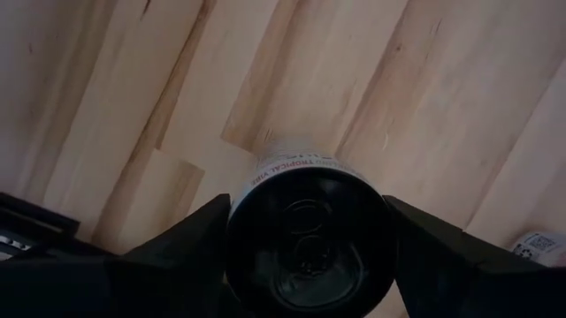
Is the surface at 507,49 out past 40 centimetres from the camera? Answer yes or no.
No

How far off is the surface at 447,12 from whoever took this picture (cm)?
~22.8 centimetres

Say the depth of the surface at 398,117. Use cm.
~24.0 centimetres

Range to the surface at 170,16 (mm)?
~220 millimetres

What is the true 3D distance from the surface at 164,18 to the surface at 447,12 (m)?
~0.224 metres

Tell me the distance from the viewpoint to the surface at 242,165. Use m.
~0.240 metres

